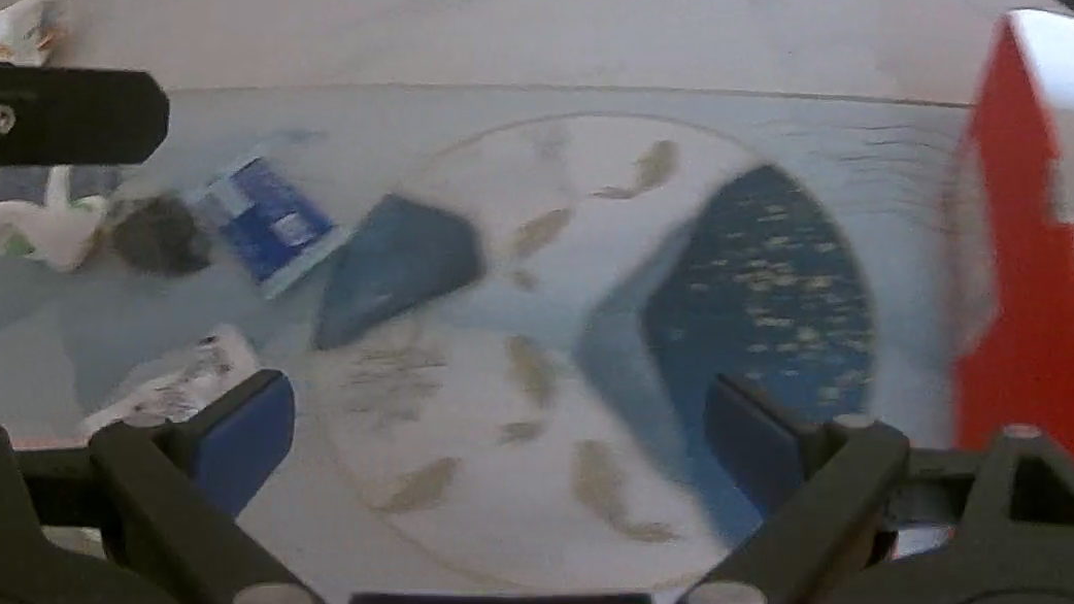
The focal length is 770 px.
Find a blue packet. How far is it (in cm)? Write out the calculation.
Location: (275, 231)
Opposite edges: (231, 251), (299, 191)
Apparent span = √((299 − 231)² + (251 − 191)²) = 91 px
Physical span ≈ 4.5 cm
Depth = focal length × physical span ÷ apparent span = 770 × 4.5 ÷ 91 = 38.1 cm
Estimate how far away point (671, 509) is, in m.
0.26
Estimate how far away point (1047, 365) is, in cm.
19.0
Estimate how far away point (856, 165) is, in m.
0.36
